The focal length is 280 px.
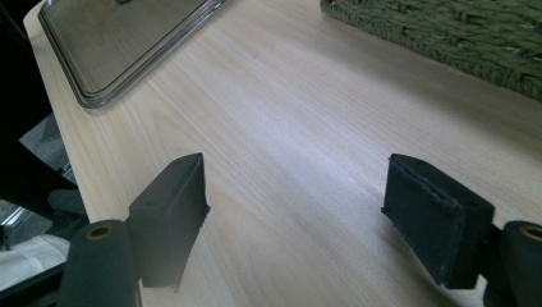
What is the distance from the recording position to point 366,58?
0.157 metres

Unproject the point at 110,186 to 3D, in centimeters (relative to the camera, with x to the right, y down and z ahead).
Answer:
(-10.5, 2.2, 18.1)

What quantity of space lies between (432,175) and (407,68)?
0.089 metres

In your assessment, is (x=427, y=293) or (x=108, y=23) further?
(x=108, y=23)

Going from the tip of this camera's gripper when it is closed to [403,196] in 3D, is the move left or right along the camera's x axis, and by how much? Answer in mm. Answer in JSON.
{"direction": "right", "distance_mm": 31}

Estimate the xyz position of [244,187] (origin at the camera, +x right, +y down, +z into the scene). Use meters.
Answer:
(-0.013, 0.018, 0.146)

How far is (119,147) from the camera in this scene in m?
0.196

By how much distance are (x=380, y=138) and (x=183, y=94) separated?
137 millimetres

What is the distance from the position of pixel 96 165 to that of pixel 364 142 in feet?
0.592

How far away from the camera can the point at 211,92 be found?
0.618 feet

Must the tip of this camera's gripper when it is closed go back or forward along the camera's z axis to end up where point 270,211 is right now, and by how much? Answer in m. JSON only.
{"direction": "forward", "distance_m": 0.023}

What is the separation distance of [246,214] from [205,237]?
0.024 m

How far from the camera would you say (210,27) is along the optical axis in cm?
22.5

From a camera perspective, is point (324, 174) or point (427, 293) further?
point (324, 174)

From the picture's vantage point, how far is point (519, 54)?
0.353 ft

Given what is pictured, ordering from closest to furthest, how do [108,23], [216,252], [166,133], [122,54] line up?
[216,252], [166,133], [122,54], [108,23]

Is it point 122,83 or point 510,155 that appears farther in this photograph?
point 122,83

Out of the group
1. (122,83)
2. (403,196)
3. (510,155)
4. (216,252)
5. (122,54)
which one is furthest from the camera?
(122,54)

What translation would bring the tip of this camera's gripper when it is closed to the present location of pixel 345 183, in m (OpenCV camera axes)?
(0.026, 0.008, 0.016)

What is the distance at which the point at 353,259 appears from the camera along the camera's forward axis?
0.113 meters

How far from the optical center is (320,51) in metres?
0.171

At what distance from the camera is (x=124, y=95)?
0.730ft

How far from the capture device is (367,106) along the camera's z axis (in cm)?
14.2

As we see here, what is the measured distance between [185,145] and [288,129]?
0.220 ft

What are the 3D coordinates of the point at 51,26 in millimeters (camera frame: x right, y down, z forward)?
(-269, -156, 340)

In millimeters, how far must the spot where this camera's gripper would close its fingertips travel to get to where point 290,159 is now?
32

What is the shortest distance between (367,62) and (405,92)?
0.098 feet
